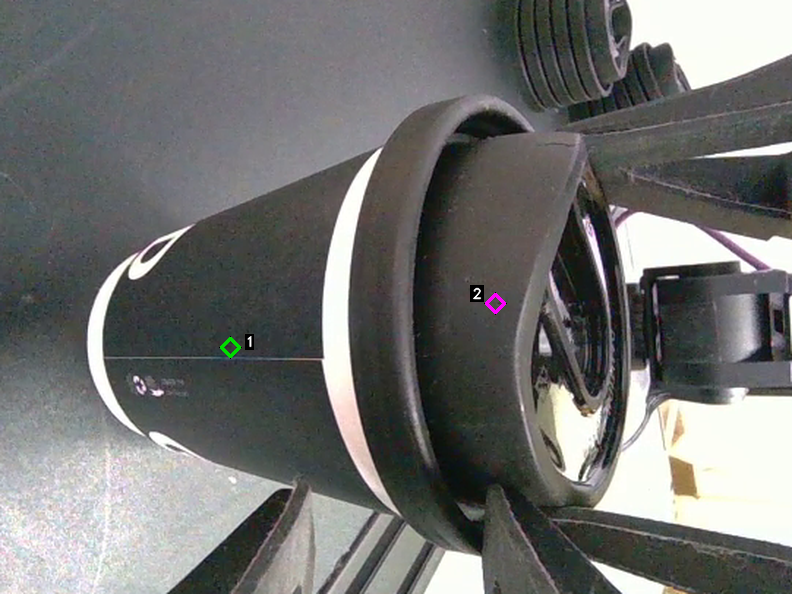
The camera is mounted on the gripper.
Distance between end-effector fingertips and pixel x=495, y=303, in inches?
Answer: About 1.6 inches.
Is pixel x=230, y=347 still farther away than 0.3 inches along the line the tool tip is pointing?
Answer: yes
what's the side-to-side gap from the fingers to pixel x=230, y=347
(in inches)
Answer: I'd say 1.2 inches to the left.
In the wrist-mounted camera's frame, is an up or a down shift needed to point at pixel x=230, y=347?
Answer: In the picture, up.
